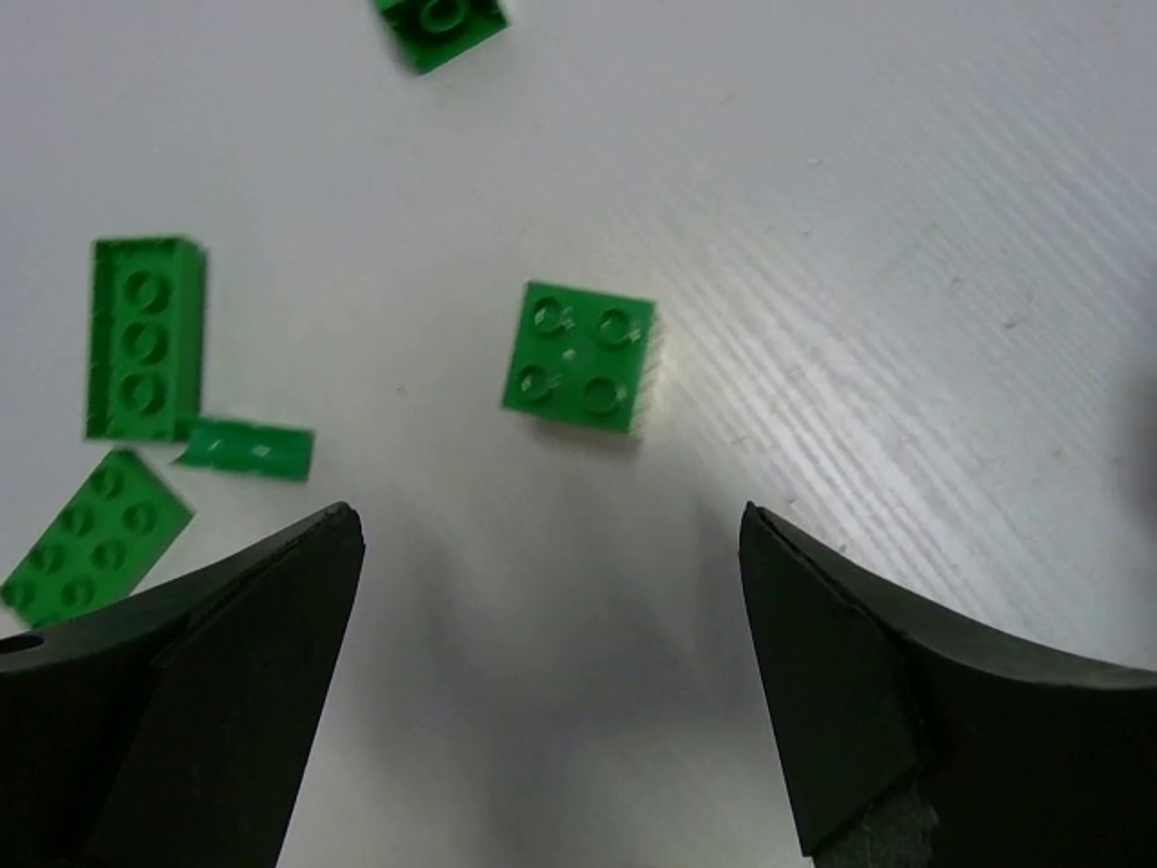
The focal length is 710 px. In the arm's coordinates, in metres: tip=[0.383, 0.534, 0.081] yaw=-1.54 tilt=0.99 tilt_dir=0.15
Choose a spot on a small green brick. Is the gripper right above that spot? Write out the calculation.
Small green brick: at (584, 342)
Spot straight below the gripper: (589, 520)
Offset right in the image ≈ 0.005 m
Offset up in the image ≈ 0.042 m
Image right, in the arm's axes = (cos(yaw), sin(yaw)) = (cos(-1.54), sin(-1.54)) = (0.031, -1.000)
Image up, in the arm's axes = (-sin(yaw), cos(yaw)) = (1.000, 0.031)
Move = offset right · image right + offset up · image up = 0.005 · (0.031, -1.000) + 0.042 · (1.000, 0.031) = (0.042, -0.004) m
New position = tip + move = (0.383, 0.534) + (0.042, -0.004) = (0.425, 0.530) m
Length of the move = √(0.042² + (-0.004)²) = 0.042 m
Lined up (within 0.02 m)? 0.042 ≥ 0.02, so no
